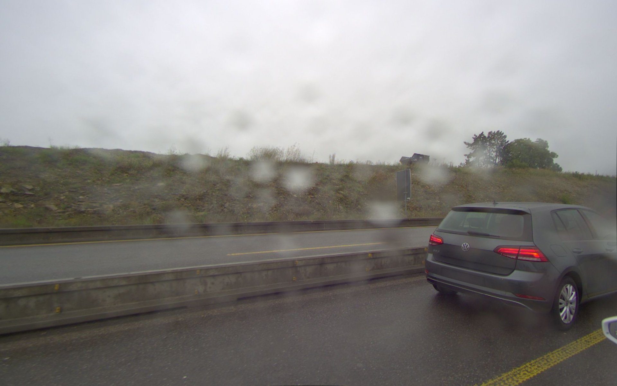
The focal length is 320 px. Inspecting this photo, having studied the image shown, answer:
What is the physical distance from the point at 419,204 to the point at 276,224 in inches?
715

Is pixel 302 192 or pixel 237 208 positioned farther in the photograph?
pixel 302 192

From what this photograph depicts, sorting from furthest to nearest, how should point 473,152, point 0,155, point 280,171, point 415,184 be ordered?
point 473,152, point 415,184, point 280,171, point 0,155

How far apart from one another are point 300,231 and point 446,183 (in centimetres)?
2638

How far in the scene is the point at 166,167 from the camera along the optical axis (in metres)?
21.1

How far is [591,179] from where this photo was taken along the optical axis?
55.6 meters

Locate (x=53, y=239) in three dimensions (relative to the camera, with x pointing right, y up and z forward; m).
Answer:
(-7.62, -1.25, 9.38)

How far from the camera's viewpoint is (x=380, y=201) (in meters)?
25.8

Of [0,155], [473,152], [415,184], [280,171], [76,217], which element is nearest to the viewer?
[76,217]

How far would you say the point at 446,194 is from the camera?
103 ft

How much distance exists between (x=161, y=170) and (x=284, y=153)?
10.5m

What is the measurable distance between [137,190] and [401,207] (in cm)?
1919

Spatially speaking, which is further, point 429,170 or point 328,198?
point 429,170

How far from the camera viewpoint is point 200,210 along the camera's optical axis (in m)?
17.7

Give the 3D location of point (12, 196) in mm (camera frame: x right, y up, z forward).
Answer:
(-14154, -44, 15000)

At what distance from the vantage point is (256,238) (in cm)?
1061

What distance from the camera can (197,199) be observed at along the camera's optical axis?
18.8 metres

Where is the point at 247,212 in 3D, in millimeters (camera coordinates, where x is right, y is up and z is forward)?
(-3791, -1017, 19054)

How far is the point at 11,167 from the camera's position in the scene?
54.3ft

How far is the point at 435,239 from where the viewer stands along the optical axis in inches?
152

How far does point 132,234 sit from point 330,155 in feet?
78.0

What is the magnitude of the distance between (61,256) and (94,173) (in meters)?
13.0

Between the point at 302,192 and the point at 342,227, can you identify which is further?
the point at 302,192
